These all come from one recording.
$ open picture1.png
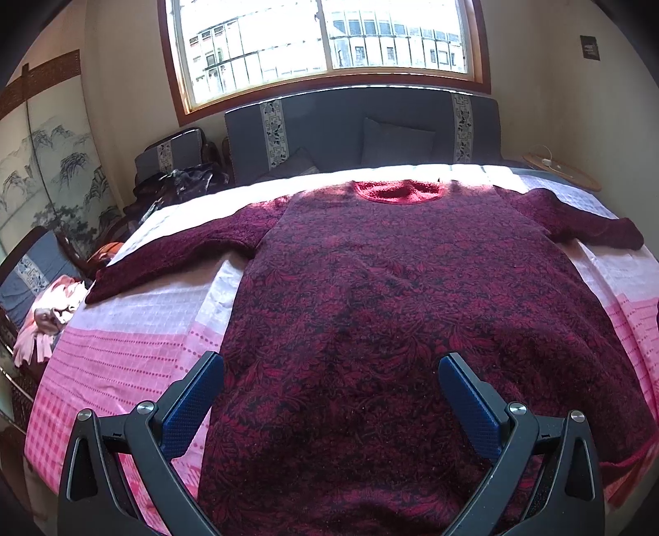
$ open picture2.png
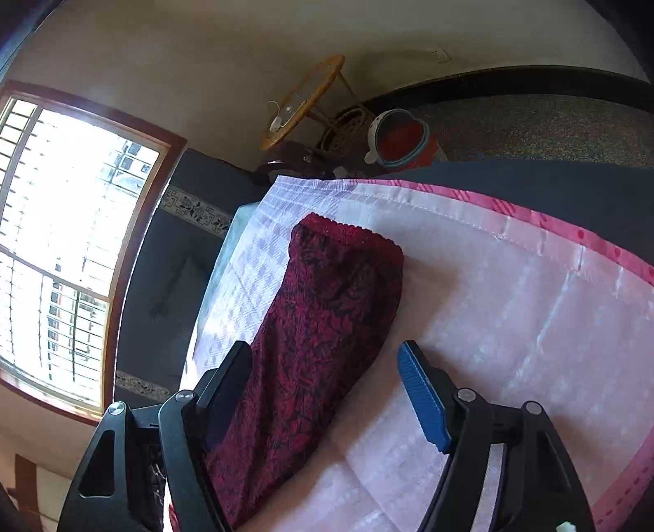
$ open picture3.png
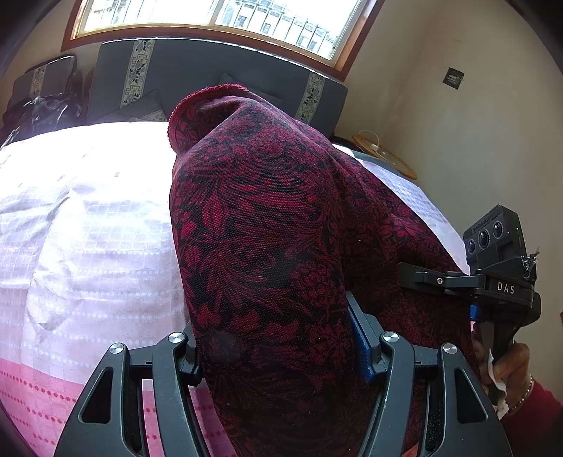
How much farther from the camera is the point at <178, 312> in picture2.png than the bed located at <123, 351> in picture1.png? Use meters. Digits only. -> 0.780
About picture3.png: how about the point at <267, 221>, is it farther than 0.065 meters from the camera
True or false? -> true
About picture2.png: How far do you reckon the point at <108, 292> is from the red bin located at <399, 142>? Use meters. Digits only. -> 1.717
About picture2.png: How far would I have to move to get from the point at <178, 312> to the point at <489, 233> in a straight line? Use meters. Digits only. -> 1.218
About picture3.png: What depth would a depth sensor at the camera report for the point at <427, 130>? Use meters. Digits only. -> 1.355
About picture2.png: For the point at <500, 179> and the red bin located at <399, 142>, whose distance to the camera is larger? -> red bin located at <399, 142>
